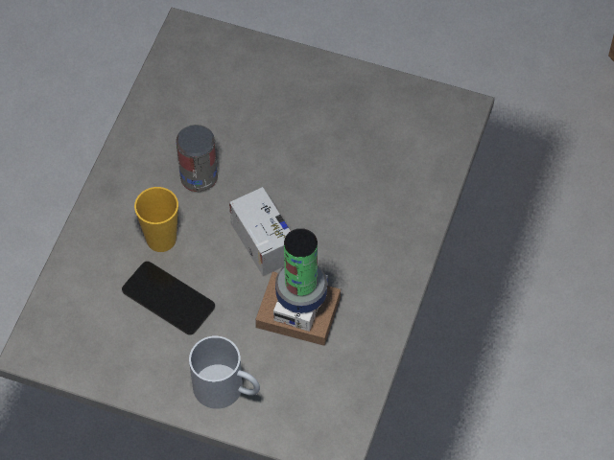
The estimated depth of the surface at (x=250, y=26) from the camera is 4.01 m.
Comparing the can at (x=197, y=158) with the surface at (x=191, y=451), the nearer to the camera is the can at (x=197, y=158).
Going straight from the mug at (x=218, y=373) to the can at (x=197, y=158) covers 0.37 m.
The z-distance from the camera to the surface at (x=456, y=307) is 3.63 m.
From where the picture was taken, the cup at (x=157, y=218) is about 2.99 m away.
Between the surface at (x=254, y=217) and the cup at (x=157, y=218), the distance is 0.18 m.
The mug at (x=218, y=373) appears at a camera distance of 2.87 m.
